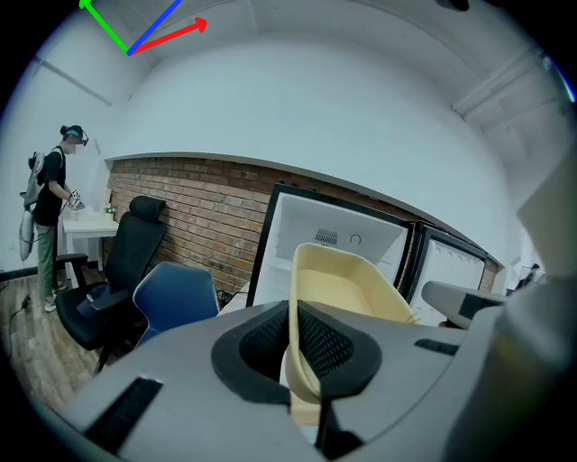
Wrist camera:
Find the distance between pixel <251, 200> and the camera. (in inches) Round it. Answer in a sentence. The camera is 32in from pixel <251, 200>.
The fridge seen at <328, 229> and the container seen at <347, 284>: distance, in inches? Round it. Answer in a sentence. I get 16in.
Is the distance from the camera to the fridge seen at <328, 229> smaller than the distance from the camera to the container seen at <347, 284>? no
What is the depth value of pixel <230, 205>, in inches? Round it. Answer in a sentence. I'd say 32in.
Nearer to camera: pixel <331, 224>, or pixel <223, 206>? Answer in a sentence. The nearer one is pixel <331, 224>.
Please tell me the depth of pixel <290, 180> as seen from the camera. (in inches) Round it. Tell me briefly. 31in.
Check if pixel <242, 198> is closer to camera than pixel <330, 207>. no
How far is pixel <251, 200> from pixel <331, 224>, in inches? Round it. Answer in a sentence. I'd say 20in.
